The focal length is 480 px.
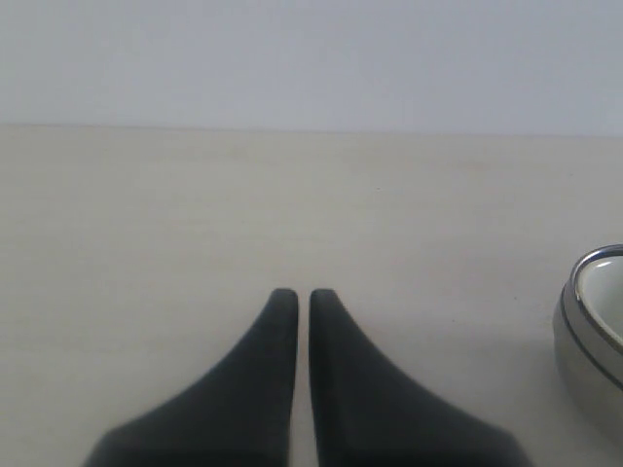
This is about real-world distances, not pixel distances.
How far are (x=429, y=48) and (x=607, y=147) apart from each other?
0.947ft

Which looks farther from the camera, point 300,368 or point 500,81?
point 500,81

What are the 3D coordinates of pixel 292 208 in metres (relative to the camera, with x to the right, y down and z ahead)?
(-0.018, -0.003, 0.512)

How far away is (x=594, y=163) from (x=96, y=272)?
1.965 feet

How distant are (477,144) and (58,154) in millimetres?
550

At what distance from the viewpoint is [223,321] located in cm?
37.0

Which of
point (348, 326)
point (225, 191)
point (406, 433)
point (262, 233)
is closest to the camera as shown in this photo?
point (406, 433)

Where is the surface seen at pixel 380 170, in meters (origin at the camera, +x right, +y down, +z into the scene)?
(0.087, -0.051, 0.592)

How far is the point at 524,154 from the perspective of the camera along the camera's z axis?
0.644 metres

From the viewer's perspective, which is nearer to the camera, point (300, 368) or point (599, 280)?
point (300, 368)

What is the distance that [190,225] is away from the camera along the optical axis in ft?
1.572

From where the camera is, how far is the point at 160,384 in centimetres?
32.1

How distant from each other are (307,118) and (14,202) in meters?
0.371

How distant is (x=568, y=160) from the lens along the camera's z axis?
633mm

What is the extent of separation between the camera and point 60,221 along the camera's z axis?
478mm

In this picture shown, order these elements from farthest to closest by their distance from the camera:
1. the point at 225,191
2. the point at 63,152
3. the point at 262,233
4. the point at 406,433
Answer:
the point at 63,152, the point at 225,191, the point at 262,233, the point at 406,433

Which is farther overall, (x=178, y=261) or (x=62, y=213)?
(x=62, y=213)

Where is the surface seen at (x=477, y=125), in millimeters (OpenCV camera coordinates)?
(240, -123, 690)

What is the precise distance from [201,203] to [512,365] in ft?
1.095

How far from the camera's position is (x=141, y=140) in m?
0.647

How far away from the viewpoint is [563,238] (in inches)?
18.84

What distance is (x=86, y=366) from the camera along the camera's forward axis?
332 mm

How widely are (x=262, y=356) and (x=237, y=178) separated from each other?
0.495 metres
